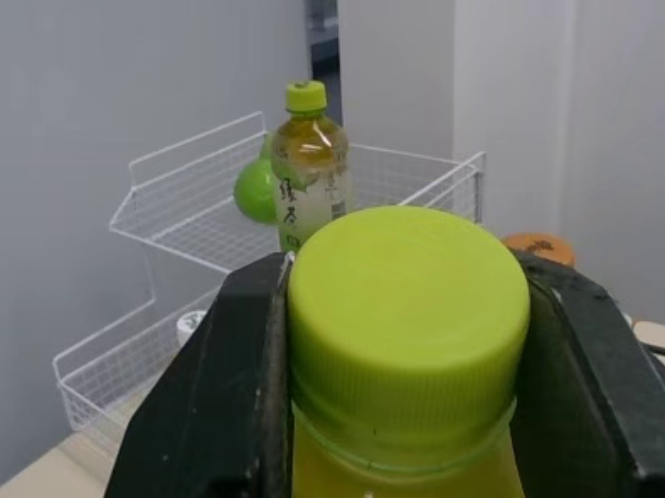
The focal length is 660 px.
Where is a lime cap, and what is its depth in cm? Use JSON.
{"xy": [406, 296], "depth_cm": 8.2}
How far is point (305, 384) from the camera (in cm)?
8.2
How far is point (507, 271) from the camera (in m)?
0.085
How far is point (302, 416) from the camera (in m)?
0.087
